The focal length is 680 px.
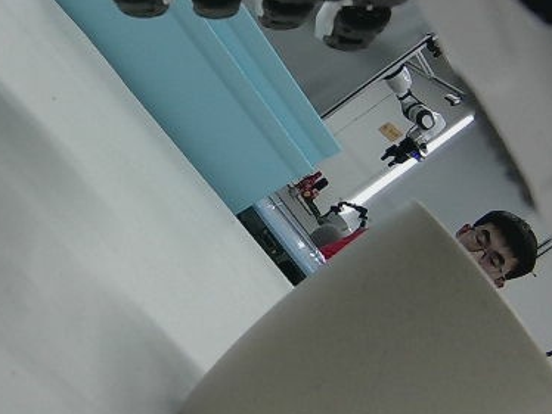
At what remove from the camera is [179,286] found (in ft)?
1.090

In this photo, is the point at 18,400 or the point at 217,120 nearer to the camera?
the point at 18,400

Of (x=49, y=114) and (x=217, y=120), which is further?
(x=217, y=120)

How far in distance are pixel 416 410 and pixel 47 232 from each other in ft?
0.430

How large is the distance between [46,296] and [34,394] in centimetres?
4.2

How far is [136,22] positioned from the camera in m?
0.545

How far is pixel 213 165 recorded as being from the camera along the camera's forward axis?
0.628m

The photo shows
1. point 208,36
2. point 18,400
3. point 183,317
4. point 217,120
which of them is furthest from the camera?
point 217,120

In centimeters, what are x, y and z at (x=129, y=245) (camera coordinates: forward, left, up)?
(30.2, 6.6, -1.7)

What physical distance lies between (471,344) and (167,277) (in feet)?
0.551

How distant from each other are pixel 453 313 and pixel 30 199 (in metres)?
0.144

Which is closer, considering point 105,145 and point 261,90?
point 105,145

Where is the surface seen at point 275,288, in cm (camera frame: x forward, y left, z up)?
(57.7, 0.1, -6.7)

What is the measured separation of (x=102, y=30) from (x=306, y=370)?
418 millimetres

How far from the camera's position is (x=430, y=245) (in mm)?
202

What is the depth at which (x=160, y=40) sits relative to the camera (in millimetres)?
558

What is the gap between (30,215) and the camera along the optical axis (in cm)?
22.6

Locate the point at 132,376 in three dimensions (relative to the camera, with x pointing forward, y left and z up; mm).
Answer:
(221, 47, -55)

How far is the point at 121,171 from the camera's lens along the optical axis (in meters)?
0.370

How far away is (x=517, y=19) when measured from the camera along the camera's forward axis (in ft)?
0.242

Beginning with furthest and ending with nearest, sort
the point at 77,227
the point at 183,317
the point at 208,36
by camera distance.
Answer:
the point at 208,36
the point at 183,317
the point at 77,227

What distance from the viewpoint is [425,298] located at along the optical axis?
196 millimetres

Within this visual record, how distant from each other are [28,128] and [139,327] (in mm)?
97
